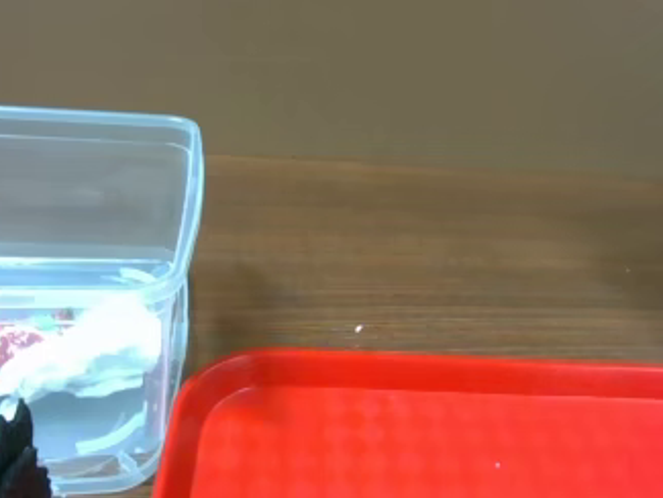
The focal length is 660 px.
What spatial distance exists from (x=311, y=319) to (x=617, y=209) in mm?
340

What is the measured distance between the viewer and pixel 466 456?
32.7 centimetres

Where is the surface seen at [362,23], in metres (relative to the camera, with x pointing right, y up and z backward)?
(0.027, 0.194, -0.565)

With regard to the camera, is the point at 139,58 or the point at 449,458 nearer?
the point at 449,458

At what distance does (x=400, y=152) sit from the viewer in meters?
0.631

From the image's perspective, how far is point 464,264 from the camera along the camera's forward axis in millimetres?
491

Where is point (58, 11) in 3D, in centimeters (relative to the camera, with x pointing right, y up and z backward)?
(-22.0, 19.2, -53.8)

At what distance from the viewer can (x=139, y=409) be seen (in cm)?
32.5

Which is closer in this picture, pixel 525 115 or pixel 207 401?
pixel 207 401

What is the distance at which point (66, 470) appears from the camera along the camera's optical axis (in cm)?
29.6

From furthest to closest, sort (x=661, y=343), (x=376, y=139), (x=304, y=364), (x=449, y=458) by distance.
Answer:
(x=376, y=139)
(x=661, y=343)
(x=304, y=364)
(x=449, y=458)

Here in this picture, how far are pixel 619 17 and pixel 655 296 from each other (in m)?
0.267

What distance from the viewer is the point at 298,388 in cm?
35.5

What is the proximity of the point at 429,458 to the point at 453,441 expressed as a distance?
0.018 meters

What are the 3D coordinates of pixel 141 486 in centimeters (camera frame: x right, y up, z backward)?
(-8.3, -10.4, -29.5)

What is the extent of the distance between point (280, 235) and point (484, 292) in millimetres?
156

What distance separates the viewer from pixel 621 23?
23.01 inches

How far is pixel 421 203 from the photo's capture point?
1.870ft

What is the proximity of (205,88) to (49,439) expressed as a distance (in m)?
0.357

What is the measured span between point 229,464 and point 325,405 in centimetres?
6.1

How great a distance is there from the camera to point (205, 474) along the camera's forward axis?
303 millimetres

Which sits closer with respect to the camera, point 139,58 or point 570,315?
point 570,315

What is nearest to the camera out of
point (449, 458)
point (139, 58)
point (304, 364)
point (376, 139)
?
point (449, 458)
